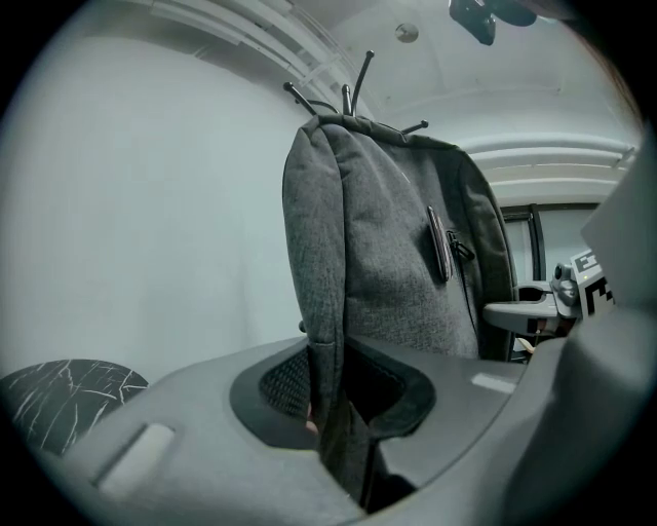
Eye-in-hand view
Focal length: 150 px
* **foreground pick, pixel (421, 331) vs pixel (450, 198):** Pixel (421, 331)
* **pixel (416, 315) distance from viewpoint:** 11.4 centimeters
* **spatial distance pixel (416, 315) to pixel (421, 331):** 1.5 centimeters
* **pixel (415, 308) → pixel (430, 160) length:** 20.6 centimeters
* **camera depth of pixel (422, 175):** 17.4 centimeters
